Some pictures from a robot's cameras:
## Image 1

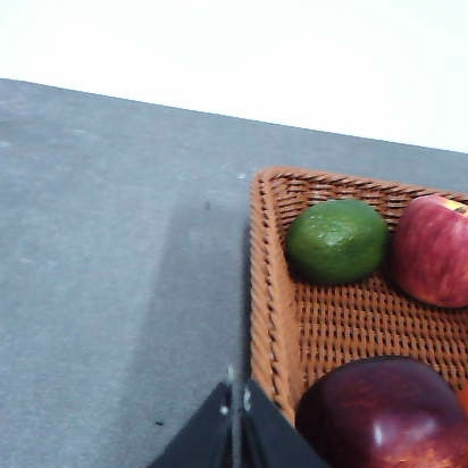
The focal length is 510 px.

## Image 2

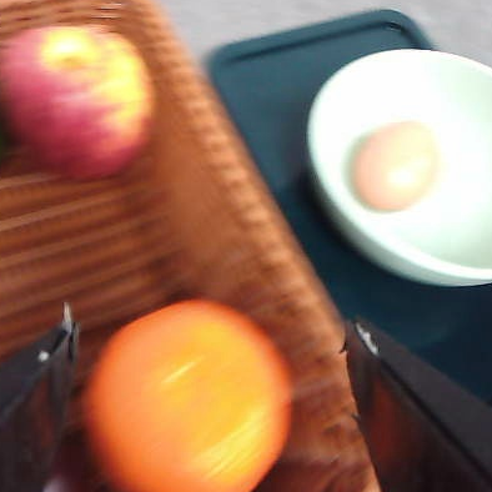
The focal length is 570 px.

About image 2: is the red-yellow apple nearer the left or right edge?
left
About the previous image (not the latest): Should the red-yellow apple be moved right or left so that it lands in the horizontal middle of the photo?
left
